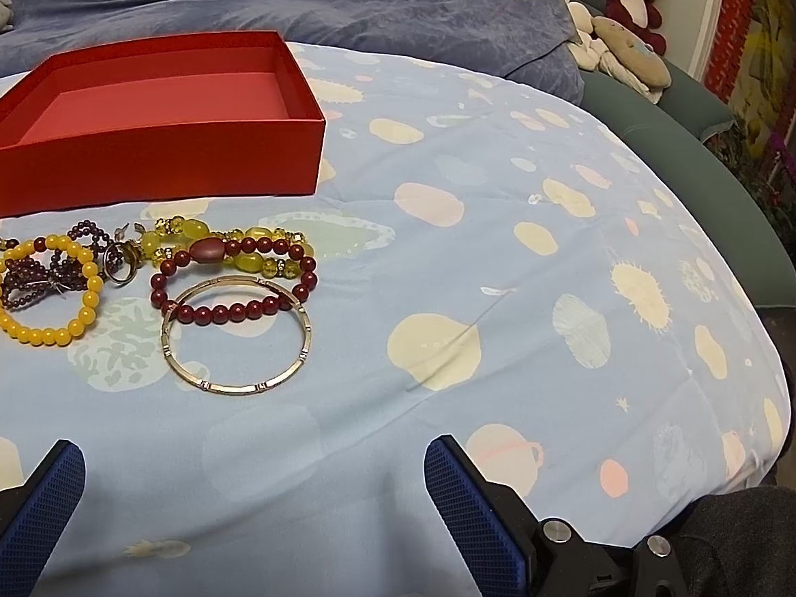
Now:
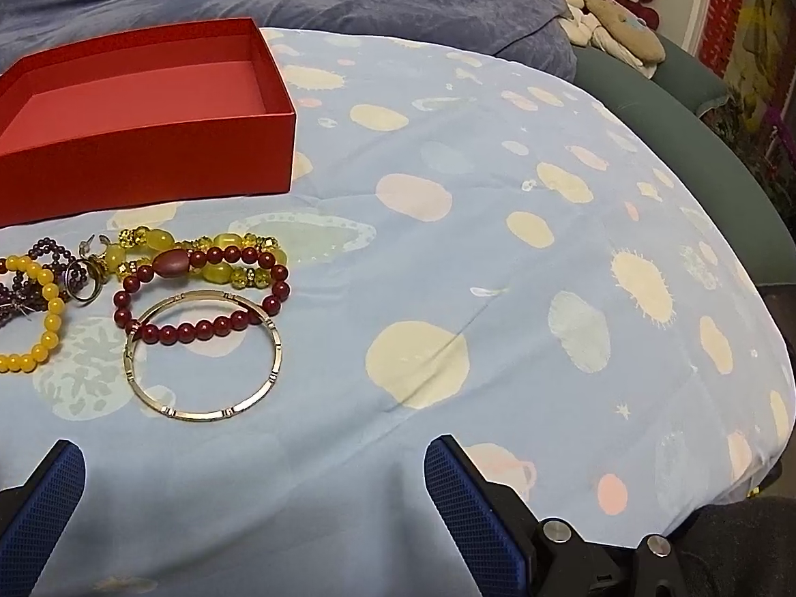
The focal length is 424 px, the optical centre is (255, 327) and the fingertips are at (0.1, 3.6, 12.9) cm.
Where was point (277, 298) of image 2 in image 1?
[305, 286]
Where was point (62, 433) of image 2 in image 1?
[96, 403]
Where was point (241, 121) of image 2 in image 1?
[270, 125]
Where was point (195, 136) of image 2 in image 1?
[226, 136]
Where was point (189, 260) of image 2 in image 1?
[224, 249]
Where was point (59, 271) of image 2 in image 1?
[97, 252]
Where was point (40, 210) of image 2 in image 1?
[73, 198]
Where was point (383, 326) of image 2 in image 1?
[403, 316]
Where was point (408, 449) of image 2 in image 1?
[428, 426]
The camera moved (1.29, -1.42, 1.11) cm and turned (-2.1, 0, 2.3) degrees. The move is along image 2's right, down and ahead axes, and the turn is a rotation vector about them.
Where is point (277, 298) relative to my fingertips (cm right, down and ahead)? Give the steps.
Same point in image 1: (305, 286)
Lens distortion: small
Without the rotation = (305, 286) rotated by (2.1, 0, -2.3) degrees = (303, 268)
Disparity in y = 268 - 298 = -30 px
Pixels from centre = 268 - 327 = -59 px
Depth = (focal length · move down - pixels from centre · move ahead) / disparity = (424 · (-1.42) - (-59) · 1.11) / (-30) = (-602.08 - (-65.49)) / (-30) = -536.59 / (-30) = 17.9 cm
Right of the camera = (x - centre x) · depth / focal length = (277 - 255) · 17.9 / 424 = 0.9 cm
Down from the camera = (y - centre y) · depth / focal length = (298 - 327) · 17.9 / 424 = -1.2 cm
Offset = (right, down, depth) - fingertips = (0.9, -1.2, 17.9) - (0.1, 3.6, 12.9) = (0.8, -4.8, 5.0) cm
If I closed now, would that point be between the fingertips? no
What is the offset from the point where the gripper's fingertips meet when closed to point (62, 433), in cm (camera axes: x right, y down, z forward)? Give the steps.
Same point in image 1: (96, 403)
Lens distortion: too large to triangulate
Depth ≈ 14.8 cm
Right of the camera ≈ -7.5 cm
Down from the camera ≈ 4.1 cm
Offset = (right, down, depth) - fingertips = (-7.5, 4.1, 14.8) - (0.1, 3.6, 12.9) = (-7.6, 0.5, 1.9) cm
If I closed now, would that point be between the fingertips? no
